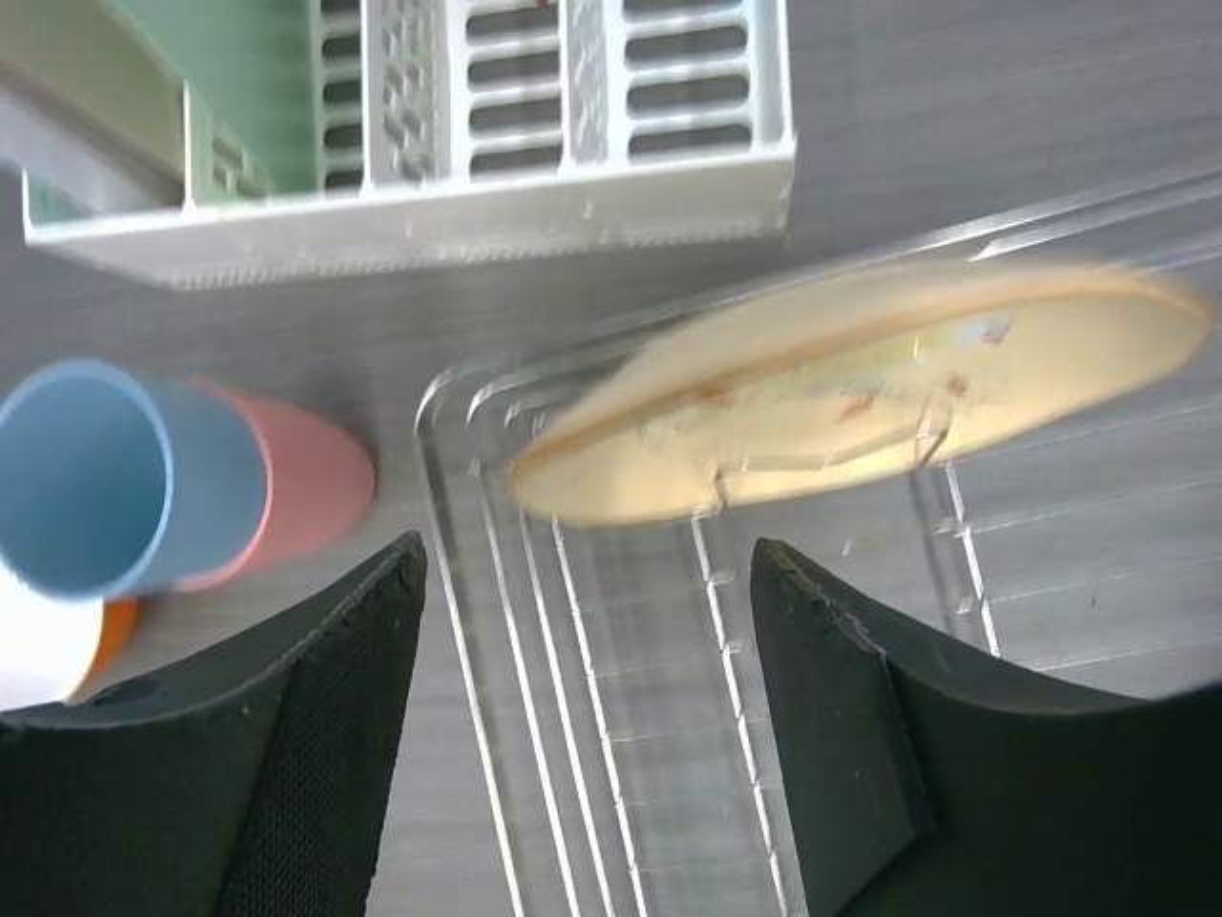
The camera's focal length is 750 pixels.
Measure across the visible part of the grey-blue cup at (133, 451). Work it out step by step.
Real size ≈ 7.0 cm
Opposite edges: (133, 375), (133, 593)
Apparent size = 593 - 375 = 218 px
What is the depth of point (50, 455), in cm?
26.4
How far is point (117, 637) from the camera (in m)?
0.387
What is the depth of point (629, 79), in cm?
35.3
